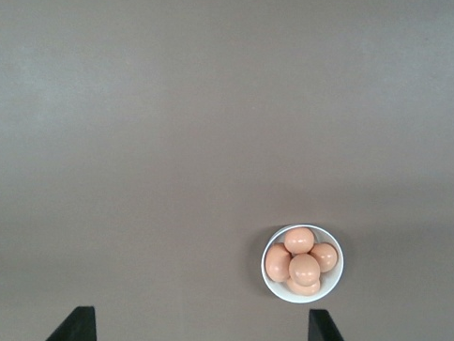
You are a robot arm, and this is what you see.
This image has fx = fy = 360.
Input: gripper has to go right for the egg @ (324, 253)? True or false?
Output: true
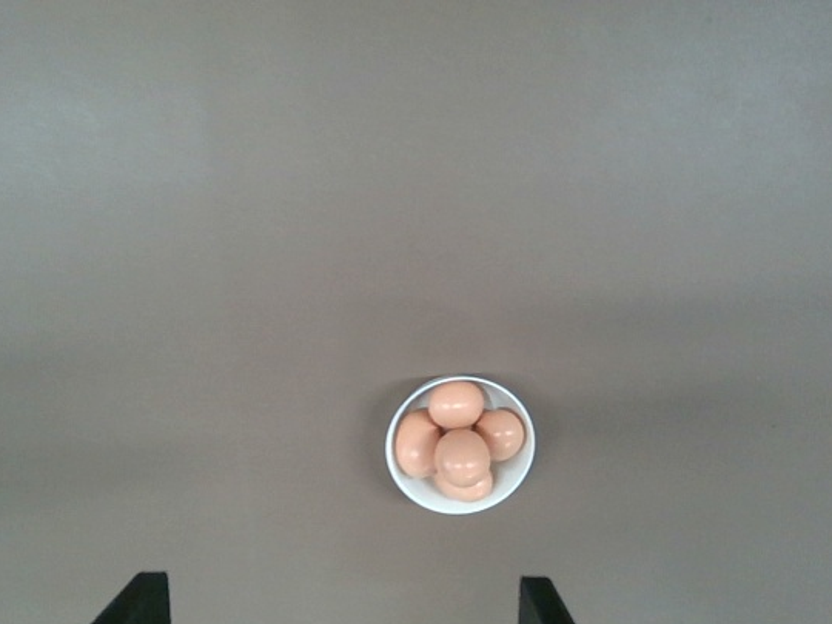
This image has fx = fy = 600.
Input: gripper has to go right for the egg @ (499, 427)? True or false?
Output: true
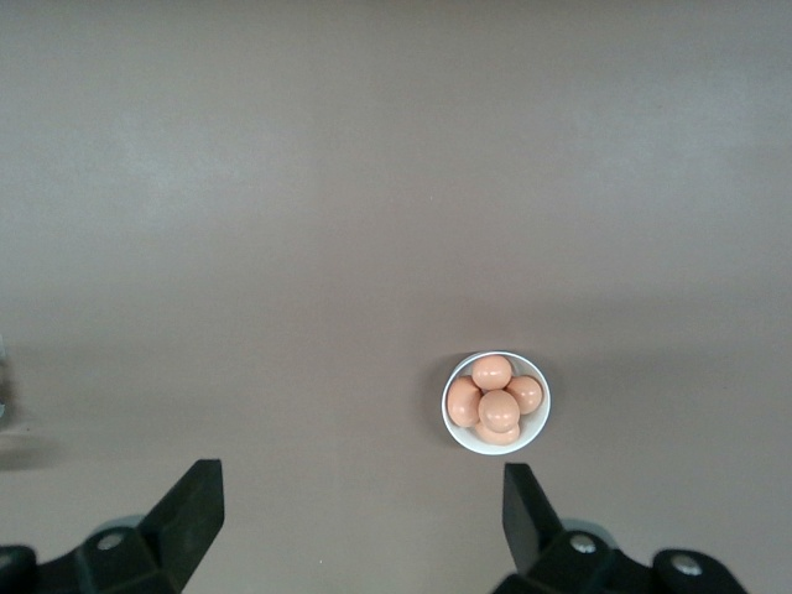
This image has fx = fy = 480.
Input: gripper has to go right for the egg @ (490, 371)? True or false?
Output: true
